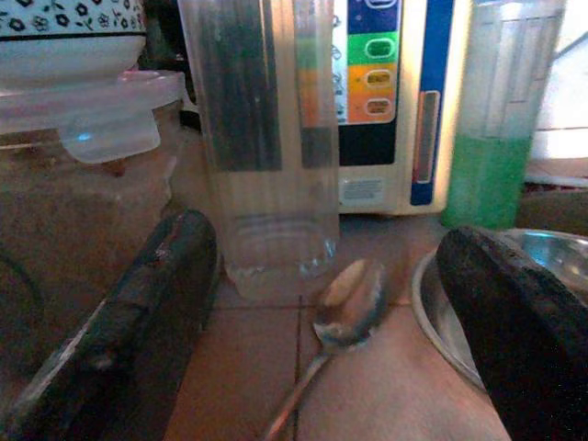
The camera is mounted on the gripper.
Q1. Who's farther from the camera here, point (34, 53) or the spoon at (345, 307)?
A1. The spoon at (345, 307), by depth.

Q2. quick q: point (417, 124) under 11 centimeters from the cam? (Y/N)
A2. N.

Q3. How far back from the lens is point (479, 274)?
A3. Maybe 8.3 centimeters.

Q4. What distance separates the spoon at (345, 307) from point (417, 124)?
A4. Roughly 14.4 centimeters in a straight line.

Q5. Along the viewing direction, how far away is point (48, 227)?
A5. 15.8 centimeters.

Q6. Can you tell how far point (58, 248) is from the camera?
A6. Point (58, 248) sits about 16.3 centimeters away.

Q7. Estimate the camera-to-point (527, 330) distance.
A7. Depth: 6.7 centimeters.

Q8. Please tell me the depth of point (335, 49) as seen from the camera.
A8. Estimated at 25.0 centimeters.

